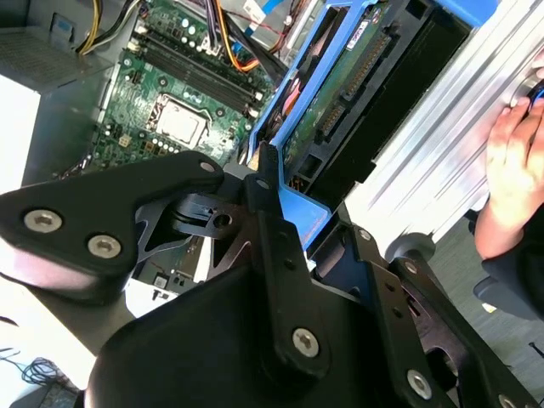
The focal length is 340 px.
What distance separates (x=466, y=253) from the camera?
1.59 m

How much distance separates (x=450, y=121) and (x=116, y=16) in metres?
0.43

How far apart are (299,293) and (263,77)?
0.36 meters

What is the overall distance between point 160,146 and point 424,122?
0.35m

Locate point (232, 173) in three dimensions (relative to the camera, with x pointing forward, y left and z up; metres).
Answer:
(0.124, 0.014, 0.010)

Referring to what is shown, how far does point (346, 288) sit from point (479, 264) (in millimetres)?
1849

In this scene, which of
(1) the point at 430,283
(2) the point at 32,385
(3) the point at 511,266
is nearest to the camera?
(1) the point at 430,283

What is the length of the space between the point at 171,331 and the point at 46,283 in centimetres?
2.6

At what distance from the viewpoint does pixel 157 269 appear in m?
0.37

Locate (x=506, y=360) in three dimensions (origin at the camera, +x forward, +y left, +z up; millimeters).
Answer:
(2037, -1440, -977)

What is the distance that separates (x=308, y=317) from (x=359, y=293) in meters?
0.03

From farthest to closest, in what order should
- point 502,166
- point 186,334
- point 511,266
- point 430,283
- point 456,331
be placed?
point 511,266, point 502,166, point 430,283, point 456,331, point 186,334

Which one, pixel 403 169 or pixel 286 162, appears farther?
pixel 403 169

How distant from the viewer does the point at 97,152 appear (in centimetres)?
43.9

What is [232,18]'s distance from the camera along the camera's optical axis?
0.33 meters

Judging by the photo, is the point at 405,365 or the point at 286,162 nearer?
the point at 405,365

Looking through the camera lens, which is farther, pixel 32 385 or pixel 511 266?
pixel 32 385

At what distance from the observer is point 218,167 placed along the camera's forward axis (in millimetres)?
115

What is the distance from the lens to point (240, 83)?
385 mm

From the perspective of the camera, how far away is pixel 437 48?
11.6 cm

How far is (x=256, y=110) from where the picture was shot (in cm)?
40.1

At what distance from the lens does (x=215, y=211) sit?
4.27 inches

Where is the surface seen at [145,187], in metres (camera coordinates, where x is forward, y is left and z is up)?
(0.089, 0.033, 0.004)
